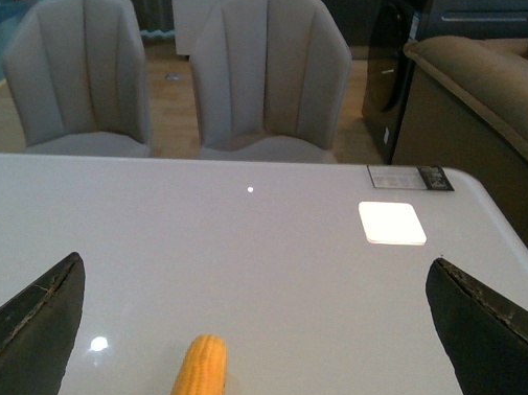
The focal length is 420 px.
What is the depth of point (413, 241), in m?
0.621
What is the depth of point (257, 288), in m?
0.542
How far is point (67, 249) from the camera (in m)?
0.611
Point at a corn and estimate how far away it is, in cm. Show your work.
Position in the image: (196, 379)
Edges: (177, 377), (224, 383)
Size in pixels = √((224 − 177)² + (383 − 377)²) = 47 px
Actual size ≈ 4.4 cm
Depth = focal length × actual size / size in pixels = 420 × 4.4 / 47 = 39.3 cm
